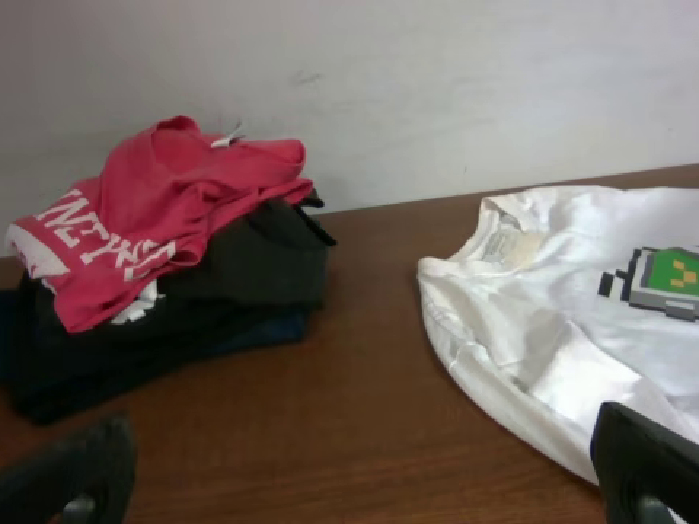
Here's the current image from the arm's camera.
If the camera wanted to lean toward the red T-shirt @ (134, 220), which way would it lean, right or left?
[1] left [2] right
1
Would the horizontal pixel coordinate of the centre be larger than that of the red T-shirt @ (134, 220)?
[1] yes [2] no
1
